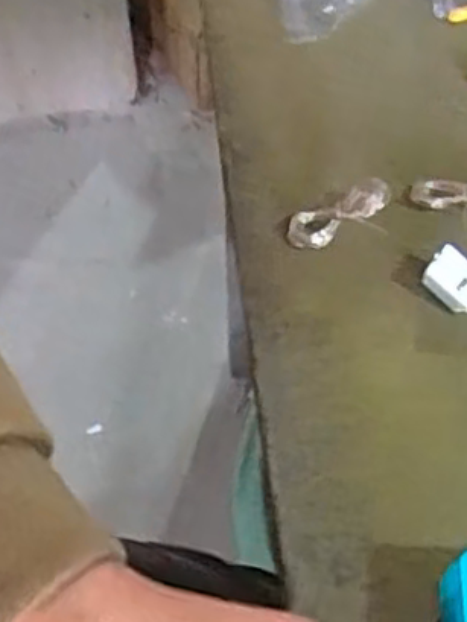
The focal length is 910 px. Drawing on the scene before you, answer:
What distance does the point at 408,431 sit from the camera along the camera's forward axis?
15.15 inches

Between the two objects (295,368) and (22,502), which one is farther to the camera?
(295,368)

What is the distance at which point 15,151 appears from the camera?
1342 mm

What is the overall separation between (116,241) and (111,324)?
12.7 cm

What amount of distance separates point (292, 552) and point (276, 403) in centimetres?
6.1

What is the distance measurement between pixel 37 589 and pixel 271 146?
0.271 metres

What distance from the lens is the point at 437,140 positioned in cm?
46.5

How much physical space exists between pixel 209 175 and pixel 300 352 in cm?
96.5

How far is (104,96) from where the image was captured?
4.359ft

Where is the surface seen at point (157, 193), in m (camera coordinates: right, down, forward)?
(-0.109, -0.168, 1.308)

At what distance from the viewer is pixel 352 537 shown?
364 mm

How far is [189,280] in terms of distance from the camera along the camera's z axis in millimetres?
1240

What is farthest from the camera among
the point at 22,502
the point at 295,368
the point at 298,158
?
the point at 298,158

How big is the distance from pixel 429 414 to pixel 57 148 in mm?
1051

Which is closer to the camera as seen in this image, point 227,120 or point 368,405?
point 368,405

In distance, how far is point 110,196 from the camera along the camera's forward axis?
4.304 feet

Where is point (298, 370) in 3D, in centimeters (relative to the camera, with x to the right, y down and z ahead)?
(2.8, 2.4, 39.8)

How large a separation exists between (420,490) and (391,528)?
0.063 ft

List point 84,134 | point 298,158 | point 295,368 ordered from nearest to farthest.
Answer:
1. point 295,368
2. point 298,158
3. point 84,134

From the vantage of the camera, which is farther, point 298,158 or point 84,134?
point 84,134

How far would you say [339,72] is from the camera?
489mm

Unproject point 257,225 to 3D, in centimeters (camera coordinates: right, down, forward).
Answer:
(1.2, -4.1, 43.6)

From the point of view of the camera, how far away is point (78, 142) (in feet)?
4.413
